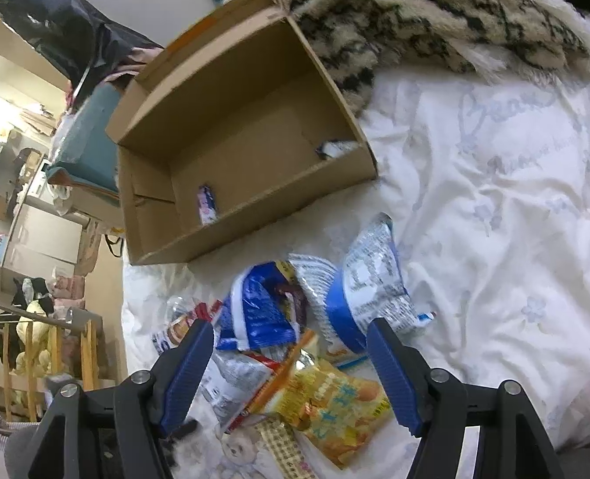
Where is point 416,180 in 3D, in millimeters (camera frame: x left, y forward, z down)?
(-116, 236, -57)

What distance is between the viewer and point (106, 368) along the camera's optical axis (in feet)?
4.055

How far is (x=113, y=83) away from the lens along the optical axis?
66.9 centimetres

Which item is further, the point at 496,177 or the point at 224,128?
the point at 224,128

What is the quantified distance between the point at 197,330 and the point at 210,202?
10.77 inches

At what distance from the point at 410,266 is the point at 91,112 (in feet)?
2.808

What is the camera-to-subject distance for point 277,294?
0.776 ft

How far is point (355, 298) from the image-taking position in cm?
17.3

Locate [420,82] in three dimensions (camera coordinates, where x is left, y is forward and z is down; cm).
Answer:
(-14.8, 25.6, -18.8)

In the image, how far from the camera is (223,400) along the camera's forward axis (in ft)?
0.696

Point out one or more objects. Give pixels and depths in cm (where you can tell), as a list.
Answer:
- wooden rack (7,367)
- box (160,207): 35.5 cm
- small pink packet (207,204): 34.4 cm
- furry striped blanket (433,19)
- yellow bag (336,405): 16.6 cm
- white bedspread (520,225): 16.2 cm

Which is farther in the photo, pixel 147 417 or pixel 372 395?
pixel 372 395

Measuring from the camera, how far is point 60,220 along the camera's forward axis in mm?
1984

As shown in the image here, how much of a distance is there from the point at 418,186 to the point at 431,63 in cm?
17.9

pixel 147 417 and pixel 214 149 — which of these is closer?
pixel 147 417

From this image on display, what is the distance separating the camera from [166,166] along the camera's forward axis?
0.389 metres

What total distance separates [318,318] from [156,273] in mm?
313

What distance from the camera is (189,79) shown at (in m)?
0.258
